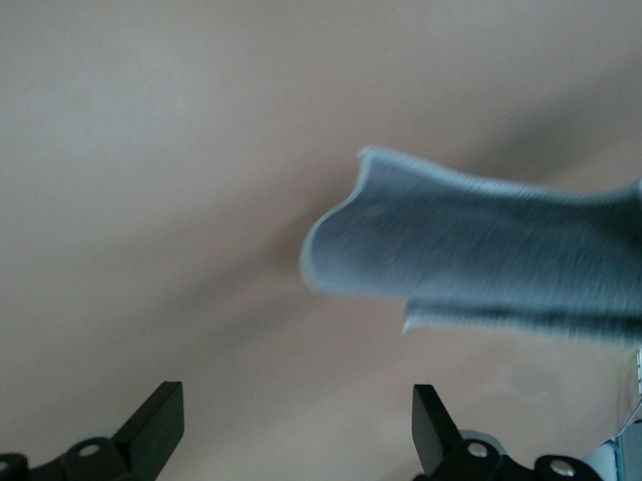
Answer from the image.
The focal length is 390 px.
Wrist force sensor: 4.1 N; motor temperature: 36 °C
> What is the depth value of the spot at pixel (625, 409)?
826 mm
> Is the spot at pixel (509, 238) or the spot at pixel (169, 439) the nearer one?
the spot at pixel (169, 439)
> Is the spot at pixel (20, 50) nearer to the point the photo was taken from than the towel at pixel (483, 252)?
nope
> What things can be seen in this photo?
A folded piece of cloth, two dark gripper fingers, a plain pale surface and part of something pale at the right edge are in view.
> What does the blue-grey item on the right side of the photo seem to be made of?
Soft, fuzzy fabric
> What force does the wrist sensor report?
The wrist force sensor reports 4.1 N.
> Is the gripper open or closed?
The gripper is open, with a wide gap between its two fingers.
